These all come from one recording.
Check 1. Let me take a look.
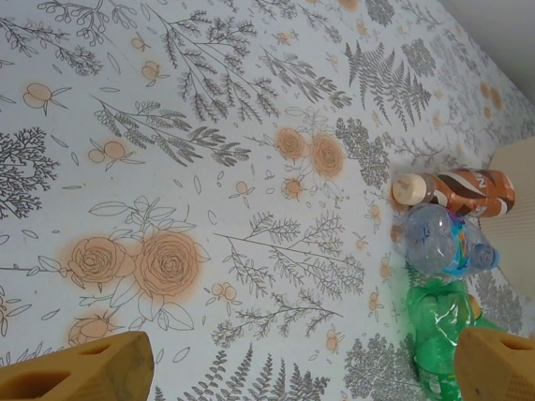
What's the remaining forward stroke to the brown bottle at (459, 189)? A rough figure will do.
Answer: approximately 296mm
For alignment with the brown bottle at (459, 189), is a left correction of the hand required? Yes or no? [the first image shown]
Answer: no
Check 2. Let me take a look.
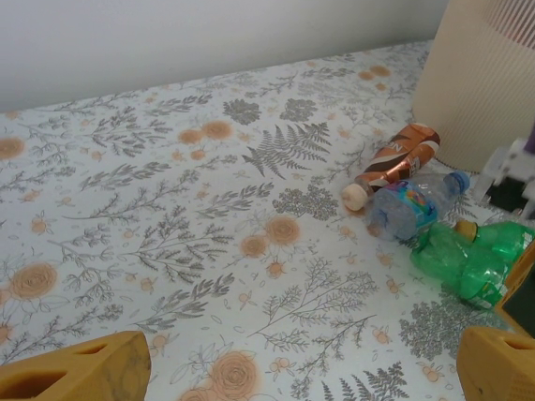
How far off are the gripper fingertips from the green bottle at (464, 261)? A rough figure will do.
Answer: approximately 347mm
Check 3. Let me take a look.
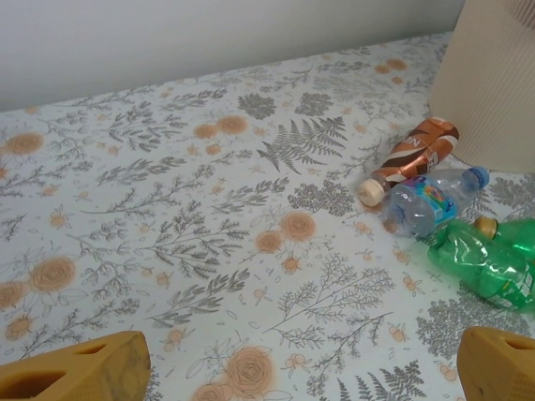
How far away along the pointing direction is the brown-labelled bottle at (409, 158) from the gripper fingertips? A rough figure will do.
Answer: approximately 383mm
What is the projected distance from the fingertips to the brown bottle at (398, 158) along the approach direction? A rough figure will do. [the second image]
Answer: approximately 394mm
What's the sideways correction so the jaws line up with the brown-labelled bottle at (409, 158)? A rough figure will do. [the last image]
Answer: right 139mm
